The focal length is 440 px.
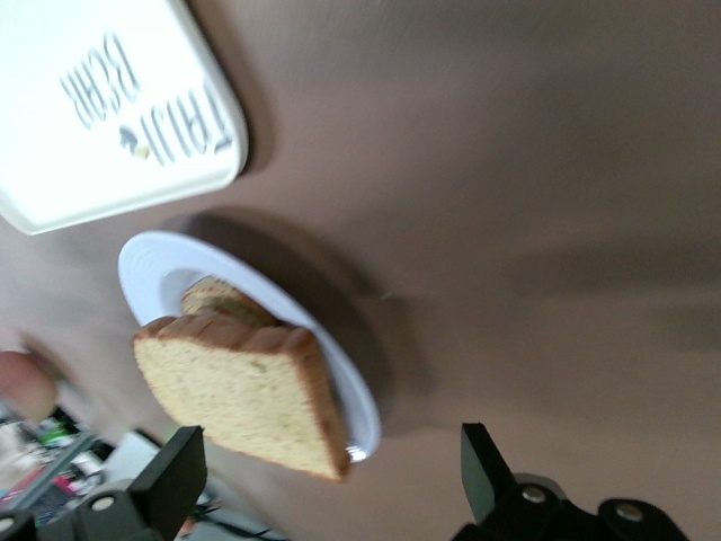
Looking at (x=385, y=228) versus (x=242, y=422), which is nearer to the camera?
(x=385, y=228)

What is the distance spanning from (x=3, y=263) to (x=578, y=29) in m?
0.740

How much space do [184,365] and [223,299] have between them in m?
0.048

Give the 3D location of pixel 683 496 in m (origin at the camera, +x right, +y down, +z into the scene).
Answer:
(0.160, 0.112, 0.217)

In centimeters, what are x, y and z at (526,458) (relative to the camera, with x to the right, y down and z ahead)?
(10.0, 11.3, 26.4)

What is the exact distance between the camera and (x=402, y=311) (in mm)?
237

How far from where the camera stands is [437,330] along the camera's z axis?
0.762ft

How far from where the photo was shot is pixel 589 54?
0.125 metres

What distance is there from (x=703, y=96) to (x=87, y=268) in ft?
1.644

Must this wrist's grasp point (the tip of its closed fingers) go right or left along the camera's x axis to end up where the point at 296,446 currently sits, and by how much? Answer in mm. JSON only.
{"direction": "left", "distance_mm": 30}

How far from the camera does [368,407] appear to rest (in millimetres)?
256

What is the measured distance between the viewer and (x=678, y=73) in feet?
0.386

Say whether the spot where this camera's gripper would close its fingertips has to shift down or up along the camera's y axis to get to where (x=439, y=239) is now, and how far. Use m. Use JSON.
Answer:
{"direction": "up", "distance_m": 0.074}

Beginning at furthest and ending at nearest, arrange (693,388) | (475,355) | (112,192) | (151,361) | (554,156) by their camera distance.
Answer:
(112,192) → (151,361) → (475,355) → (693,388) → (554,156)

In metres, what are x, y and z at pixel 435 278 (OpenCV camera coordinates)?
(0.035, 0.003, 0.210)

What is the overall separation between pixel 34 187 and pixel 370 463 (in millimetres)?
382

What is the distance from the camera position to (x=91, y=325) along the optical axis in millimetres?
568

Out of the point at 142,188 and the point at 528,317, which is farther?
the point at 142,188

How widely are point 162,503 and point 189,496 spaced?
0.020 metres

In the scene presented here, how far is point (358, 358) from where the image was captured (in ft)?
0.954

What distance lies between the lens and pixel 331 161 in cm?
19.7

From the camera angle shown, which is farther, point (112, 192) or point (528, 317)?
point (112, 192)

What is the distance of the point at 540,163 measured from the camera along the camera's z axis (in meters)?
0.151

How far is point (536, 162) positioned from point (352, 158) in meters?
0.077

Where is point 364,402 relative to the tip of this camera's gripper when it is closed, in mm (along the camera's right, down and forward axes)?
(12, 16, 90)

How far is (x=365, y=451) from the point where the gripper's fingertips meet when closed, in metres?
0.140

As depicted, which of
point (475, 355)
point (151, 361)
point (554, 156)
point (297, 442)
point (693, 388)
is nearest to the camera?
point (554, 156)
